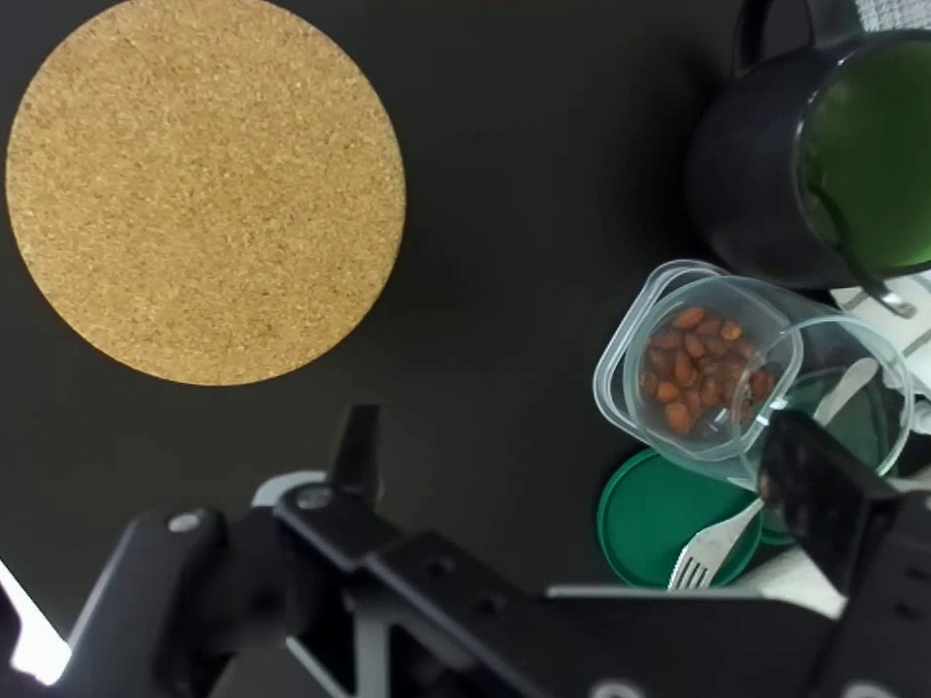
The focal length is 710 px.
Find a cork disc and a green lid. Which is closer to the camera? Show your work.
Cork disc: pixel (207, 166), depth ≈ 33.8 cm
Green lid: pixel (658, 502), depth ≈ 39.2 cm
Compare the depths: 33.8 < 39.2
Closer: cork disc
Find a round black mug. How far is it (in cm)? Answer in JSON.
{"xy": [852, 156], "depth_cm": 26.4}
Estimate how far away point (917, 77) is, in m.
0.26
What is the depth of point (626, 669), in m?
0.07
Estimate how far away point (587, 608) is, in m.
0.09
